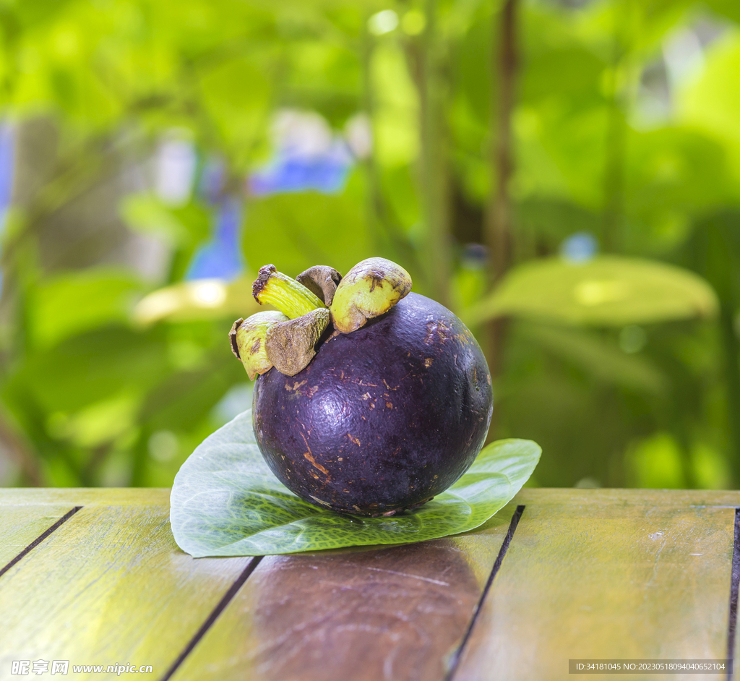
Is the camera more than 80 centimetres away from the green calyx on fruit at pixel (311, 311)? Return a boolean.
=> False
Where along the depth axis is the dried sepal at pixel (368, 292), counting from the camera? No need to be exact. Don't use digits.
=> Thirty-one centimetres.
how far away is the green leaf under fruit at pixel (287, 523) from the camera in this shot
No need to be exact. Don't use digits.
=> Thirty-two centimetres.
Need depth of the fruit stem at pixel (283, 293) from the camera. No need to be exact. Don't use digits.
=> Thirty-two centimetres.
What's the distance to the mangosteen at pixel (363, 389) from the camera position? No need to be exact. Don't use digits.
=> Thirty centimetres.
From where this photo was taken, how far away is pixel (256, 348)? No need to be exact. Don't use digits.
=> Thirty-one centimetres.
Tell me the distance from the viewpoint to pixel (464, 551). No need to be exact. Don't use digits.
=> Thirty-one centimetres.
